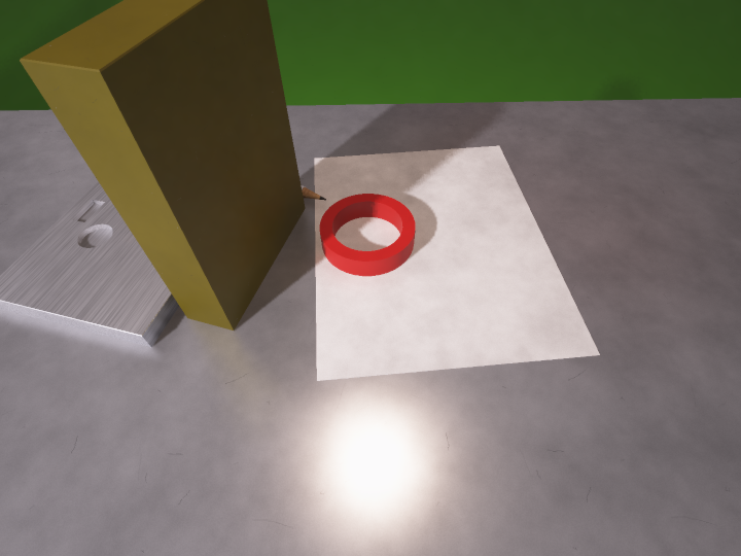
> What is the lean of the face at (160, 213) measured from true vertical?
Around 0 degrees.
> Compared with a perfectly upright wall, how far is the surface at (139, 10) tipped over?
Around 90 degrees.
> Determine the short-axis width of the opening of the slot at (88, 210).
Around 1.8 cm.
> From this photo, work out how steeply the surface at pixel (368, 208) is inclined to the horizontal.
Around 90 degrees.
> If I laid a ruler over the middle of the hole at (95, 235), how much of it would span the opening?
Around 3.6 cm.
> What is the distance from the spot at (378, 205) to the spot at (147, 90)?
Around 27.6 cm.
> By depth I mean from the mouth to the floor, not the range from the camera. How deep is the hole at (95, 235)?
Around 0.6 cm.
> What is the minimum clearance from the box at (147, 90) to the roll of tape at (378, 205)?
Around 3.6 cm.
